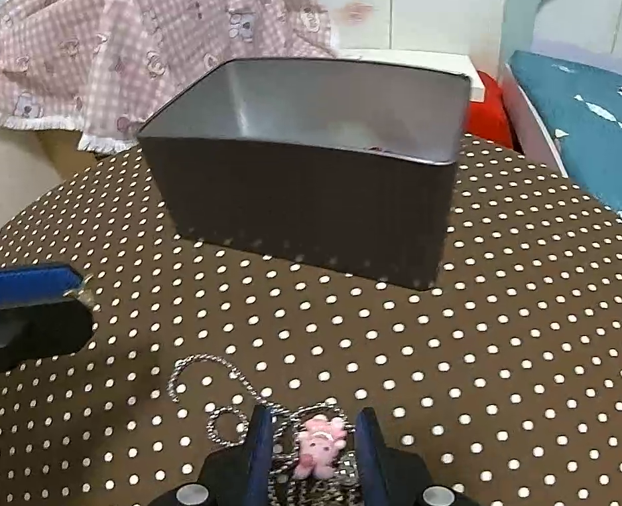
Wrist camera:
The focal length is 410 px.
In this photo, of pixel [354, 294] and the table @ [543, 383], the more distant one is pixel [354, 294].
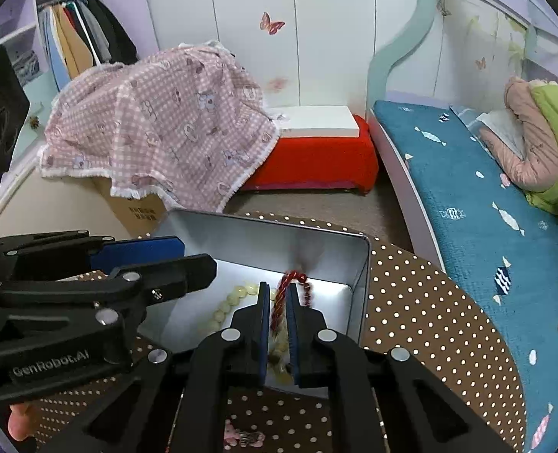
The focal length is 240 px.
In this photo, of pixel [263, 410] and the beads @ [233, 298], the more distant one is the beads @ [233, 298].
